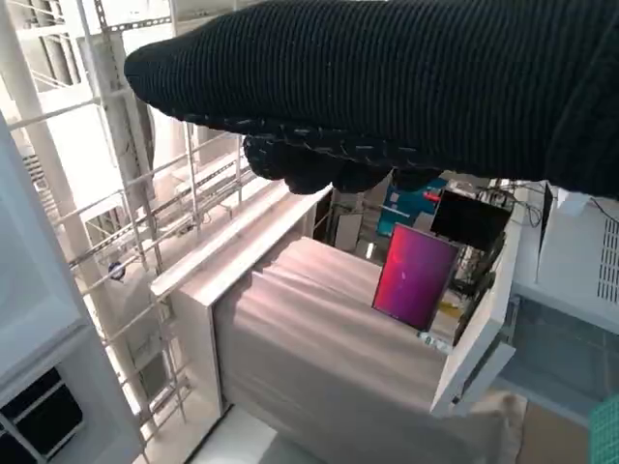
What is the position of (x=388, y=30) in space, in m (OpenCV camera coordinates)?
(0.013, -0.033, 0.064)

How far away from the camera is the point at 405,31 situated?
6.4 cm

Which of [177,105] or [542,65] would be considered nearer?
[542,65]

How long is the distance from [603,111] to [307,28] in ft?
0.156

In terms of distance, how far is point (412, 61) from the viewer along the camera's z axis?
2.49 inches

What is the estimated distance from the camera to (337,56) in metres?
0.067

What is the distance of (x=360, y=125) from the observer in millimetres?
71

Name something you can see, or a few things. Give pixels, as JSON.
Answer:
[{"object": "white cabinet", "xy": [193, 348]}]

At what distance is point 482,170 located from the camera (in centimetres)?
6.7

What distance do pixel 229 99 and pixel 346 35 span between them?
0.086 ft

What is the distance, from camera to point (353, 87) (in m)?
0.068

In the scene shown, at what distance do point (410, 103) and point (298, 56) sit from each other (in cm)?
2.2

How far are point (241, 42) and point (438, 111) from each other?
3.9cm

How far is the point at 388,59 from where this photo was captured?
0.212 feet

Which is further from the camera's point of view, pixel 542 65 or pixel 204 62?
pixel 204 62

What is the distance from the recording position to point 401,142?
0.070 meters

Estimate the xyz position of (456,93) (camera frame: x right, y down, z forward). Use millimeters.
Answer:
(24, -22, 63)
